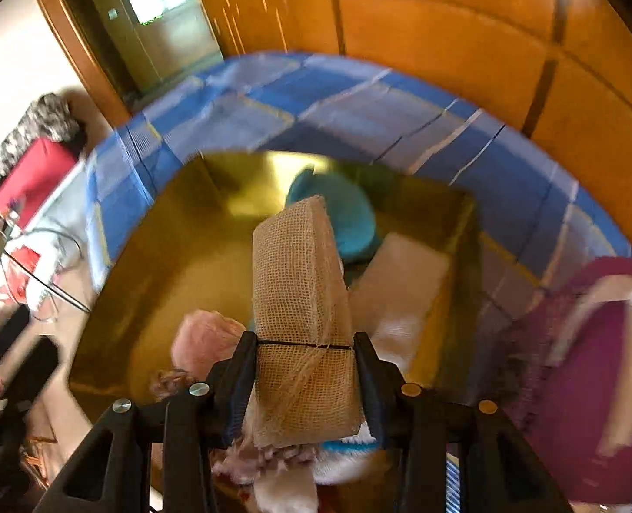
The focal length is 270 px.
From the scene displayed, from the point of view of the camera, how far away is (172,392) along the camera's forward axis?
0.414ft

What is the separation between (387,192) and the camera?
209 mm

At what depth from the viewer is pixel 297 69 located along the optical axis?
424 millimetres

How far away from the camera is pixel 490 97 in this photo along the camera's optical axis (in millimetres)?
285

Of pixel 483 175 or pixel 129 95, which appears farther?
pixel 129 95

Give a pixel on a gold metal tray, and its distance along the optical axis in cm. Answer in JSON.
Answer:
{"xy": [170, 233], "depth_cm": 24.8}

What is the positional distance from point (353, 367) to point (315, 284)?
1.45 inches

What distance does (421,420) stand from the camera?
59 millimetres

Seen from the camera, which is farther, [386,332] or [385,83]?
[385,83]

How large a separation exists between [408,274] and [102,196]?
18.16 inches

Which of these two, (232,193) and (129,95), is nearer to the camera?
(232,193)

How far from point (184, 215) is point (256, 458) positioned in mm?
243

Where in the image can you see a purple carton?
(592, 377)

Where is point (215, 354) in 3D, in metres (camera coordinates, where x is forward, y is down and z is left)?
(0.151, 0.061, 0.063)

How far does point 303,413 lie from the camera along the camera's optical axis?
90 mm

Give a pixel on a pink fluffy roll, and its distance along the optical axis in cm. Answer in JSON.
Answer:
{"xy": [205, 342], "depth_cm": 15.3}

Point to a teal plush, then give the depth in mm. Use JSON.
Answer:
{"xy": [349, 220], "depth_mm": 177}

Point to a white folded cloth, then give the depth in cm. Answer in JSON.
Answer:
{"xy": [400, 277], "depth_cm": 17.9}

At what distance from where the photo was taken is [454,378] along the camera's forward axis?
127mm

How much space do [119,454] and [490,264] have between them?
255 millimetres

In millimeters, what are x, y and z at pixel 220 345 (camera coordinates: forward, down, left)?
(154, 56, 60)

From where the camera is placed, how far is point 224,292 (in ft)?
0.722
